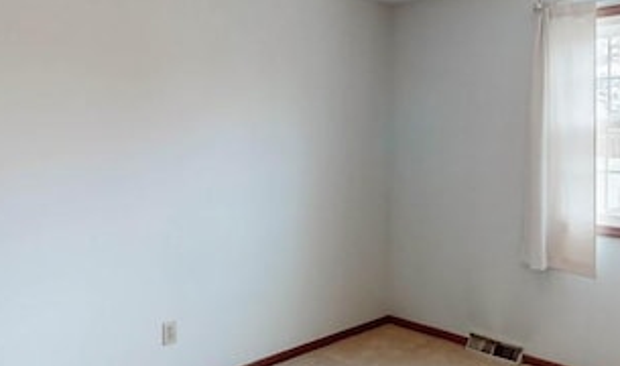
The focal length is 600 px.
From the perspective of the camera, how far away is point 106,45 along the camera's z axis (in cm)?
288

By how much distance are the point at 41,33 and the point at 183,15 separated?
66cm

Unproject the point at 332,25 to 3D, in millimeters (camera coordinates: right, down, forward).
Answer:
(160, -977, 3749)

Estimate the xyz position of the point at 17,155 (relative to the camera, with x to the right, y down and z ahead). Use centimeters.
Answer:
(-115, -11, 266)

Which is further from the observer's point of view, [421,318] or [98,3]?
[421,318]

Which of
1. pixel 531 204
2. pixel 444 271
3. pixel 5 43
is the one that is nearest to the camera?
pixel 5 43

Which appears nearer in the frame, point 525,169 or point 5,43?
point 5,43

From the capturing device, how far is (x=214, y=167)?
10.7ft

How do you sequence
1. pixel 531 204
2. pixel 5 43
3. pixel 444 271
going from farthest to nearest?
1. pixel 444 271
2. pixel 531 204
3. pixel 5 43

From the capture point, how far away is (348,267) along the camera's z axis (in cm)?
394

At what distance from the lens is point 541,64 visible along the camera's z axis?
3.08 metres

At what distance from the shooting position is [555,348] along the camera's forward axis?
3.17 m

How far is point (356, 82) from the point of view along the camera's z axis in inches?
154

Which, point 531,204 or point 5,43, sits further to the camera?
point 531,204

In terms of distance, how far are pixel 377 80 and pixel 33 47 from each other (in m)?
2.06

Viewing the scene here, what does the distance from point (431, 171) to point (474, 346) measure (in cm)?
113

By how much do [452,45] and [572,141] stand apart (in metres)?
1.04

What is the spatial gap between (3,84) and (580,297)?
9.39ft

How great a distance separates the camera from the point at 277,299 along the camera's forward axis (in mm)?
3574

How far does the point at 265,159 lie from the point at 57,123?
3.57 ft

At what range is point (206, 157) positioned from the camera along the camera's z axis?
3230mm

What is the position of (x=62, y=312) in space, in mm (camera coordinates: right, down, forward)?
(-1037, 556, 2811)

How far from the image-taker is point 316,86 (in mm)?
3691
